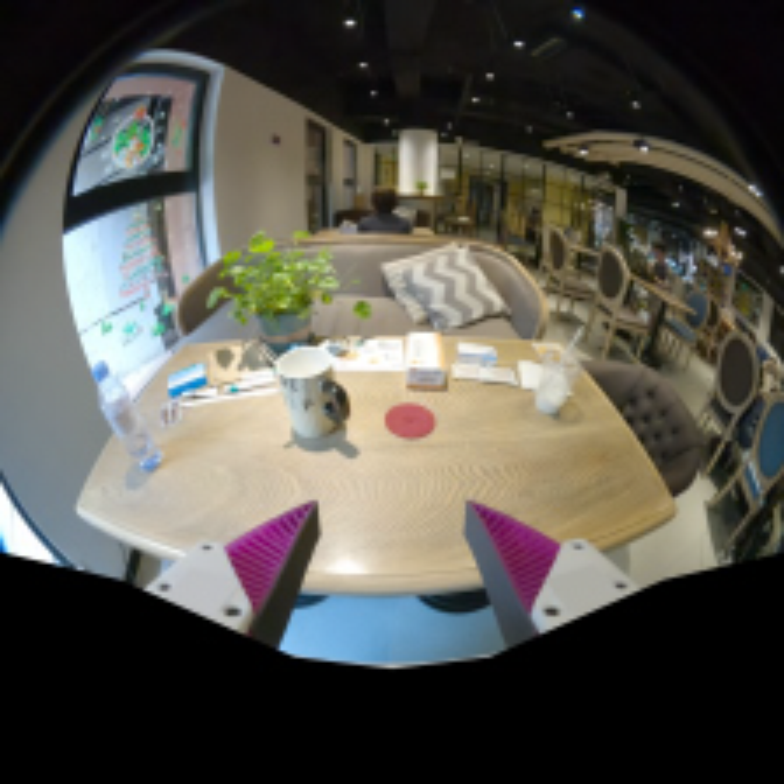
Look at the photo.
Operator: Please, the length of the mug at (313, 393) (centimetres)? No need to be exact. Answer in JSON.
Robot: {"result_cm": 15}
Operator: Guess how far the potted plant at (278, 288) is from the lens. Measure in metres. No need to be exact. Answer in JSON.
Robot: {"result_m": 0.60}
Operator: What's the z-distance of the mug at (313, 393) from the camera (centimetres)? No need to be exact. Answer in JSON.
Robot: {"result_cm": 44}
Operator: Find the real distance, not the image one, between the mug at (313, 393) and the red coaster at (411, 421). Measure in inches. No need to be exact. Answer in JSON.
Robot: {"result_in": 7}
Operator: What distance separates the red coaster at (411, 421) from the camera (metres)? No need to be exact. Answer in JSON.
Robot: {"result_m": 0.54}
